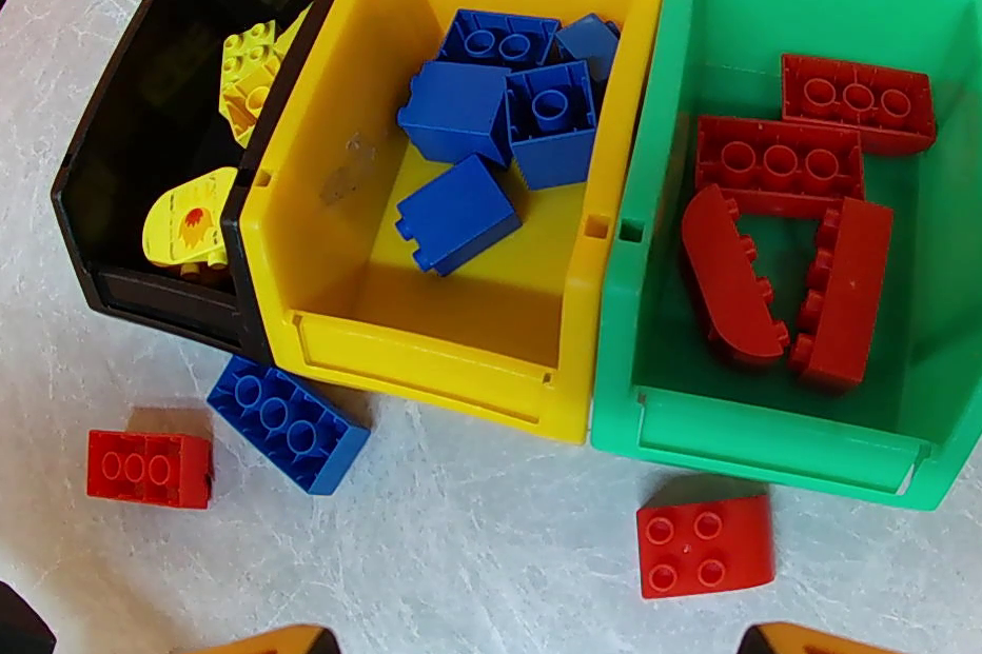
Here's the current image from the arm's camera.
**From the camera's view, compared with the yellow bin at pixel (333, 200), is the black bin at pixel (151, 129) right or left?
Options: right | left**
left

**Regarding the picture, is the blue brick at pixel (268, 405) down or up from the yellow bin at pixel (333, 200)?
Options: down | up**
down

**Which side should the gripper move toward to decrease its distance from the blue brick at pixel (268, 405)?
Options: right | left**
left

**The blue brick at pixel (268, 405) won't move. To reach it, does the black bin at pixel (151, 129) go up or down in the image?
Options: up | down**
down

